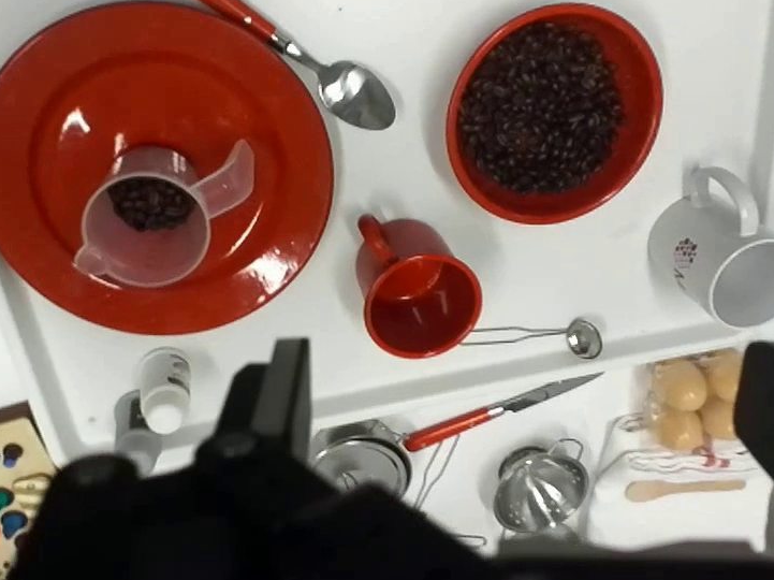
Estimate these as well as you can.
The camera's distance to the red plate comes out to 57.7cm.
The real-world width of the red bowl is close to 16.3cm.
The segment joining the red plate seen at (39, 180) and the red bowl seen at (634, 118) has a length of 44.7cm.
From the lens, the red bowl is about 59.9cm away.
